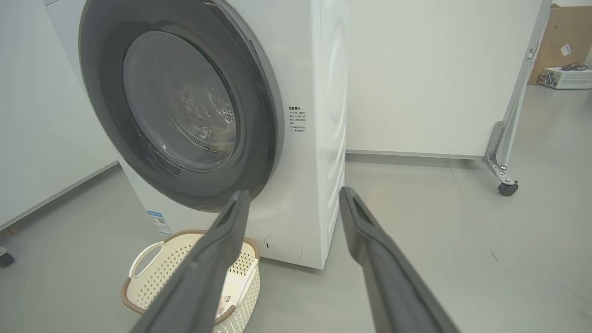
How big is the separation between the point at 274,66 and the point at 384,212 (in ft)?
2.216

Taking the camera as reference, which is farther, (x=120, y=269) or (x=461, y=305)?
(x=120, y=269)

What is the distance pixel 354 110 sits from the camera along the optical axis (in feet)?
3.355

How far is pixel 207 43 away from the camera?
0.377 m

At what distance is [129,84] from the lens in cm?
50.8

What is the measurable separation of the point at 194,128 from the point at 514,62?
3.604ft

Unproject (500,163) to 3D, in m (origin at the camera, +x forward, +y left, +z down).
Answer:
(0.952, -0.874, -0.024)

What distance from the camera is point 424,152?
104.3 centimetres

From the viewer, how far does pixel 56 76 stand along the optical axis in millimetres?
1010

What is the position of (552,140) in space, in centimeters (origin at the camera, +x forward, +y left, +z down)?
(117.7, -139.6, -15.5)

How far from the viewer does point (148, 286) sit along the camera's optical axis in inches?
22.13

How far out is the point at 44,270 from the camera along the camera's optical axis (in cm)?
75.6

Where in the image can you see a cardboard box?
(562,36)

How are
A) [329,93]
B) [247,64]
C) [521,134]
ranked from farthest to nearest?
1. [521,134]
2. [329,93]
3. [247,64]

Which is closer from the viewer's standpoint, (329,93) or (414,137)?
(329,93)

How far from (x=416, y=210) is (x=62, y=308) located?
115.8 centimetres

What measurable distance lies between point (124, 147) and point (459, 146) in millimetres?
1216

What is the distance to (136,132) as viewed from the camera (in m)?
0.562
